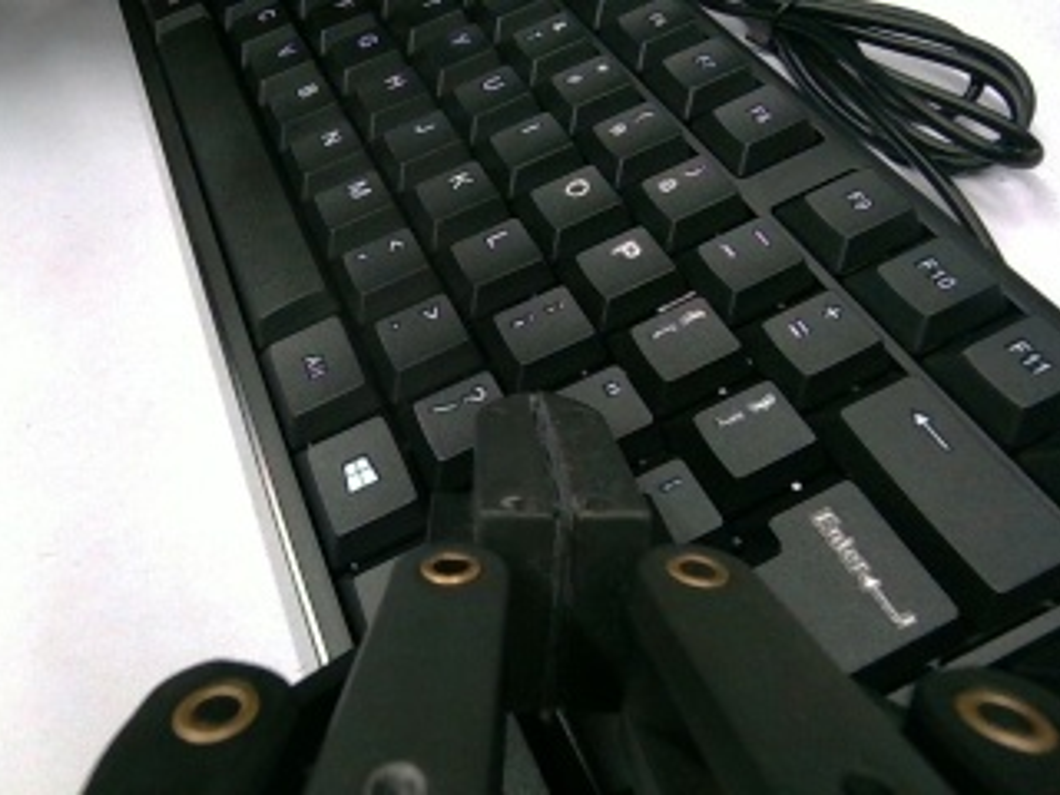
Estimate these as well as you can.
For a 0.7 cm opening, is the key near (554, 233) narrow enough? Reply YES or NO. NO.
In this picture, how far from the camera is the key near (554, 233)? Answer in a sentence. Its depth is about 13.5 cm.
